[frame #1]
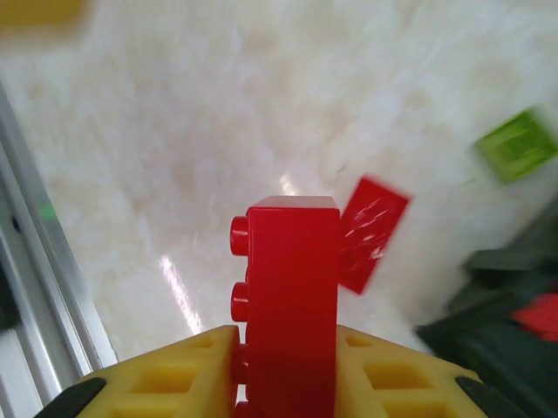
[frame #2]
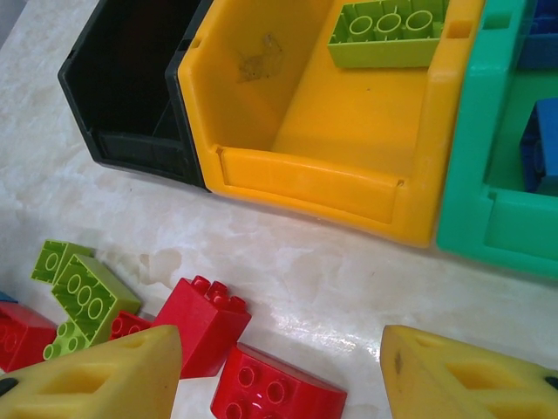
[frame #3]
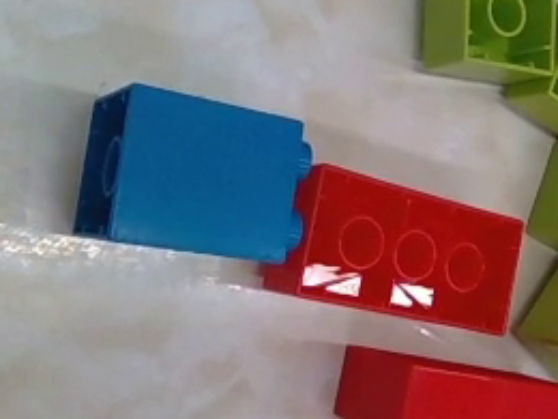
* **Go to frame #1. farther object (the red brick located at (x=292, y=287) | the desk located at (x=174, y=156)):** the desk
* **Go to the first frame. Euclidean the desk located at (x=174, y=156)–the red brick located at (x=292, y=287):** 195 millimetres
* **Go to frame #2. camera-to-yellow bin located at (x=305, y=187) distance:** 156 millimetres
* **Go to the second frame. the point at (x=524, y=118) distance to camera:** 158 millimetres
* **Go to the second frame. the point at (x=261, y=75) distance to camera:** 196 millimetres
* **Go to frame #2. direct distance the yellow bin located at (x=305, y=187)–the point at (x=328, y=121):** 69 millimetres
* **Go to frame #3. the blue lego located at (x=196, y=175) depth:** 175 millimetres
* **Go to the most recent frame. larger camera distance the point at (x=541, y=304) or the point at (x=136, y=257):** the point at (x=541, y=304)
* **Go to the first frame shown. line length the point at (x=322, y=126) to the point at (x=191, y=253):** 124 millimetres
